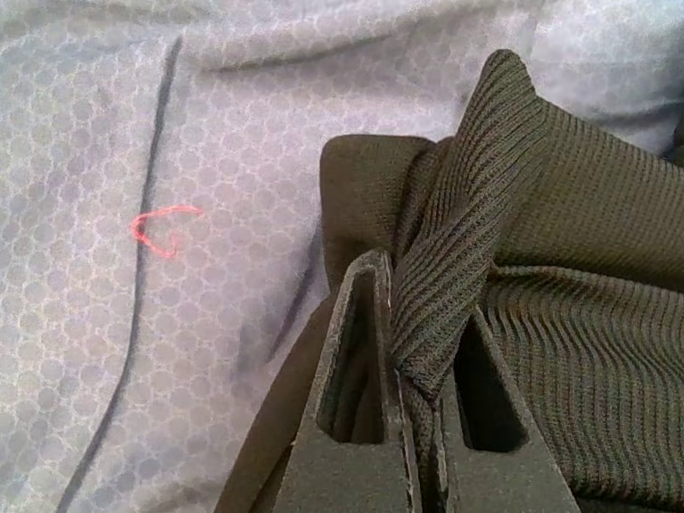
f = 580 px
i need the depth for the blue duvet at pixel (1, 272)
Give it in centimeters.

21.5 cm.

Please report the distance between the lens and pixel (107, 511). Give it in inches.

7.7 in.

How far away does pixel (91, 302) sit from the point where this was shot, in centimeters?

21.4 cm.

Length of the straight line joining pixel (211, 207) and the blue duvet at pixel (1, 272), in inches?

3.2 in.

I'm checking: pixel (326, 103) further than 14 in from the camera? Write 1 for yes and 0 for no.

0

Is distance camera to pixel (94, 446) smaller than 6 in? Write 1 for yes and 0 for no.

0

